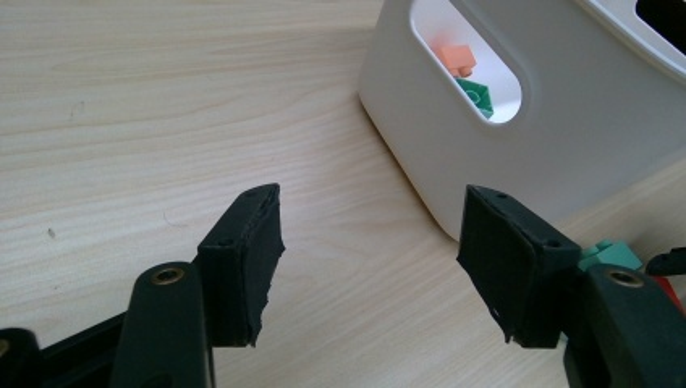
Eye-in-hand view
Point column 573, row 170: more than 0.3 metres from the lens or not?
no
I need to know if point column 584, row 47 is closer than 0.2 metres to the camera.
yes
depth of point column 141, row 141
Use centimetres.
21.1 centimetres
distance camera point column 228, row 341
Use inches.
2.9 inches
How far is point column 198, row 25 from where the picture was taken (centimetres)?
27.8 centimetres
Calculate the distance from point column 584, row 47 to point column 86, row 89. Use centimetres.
26.6 centimetres
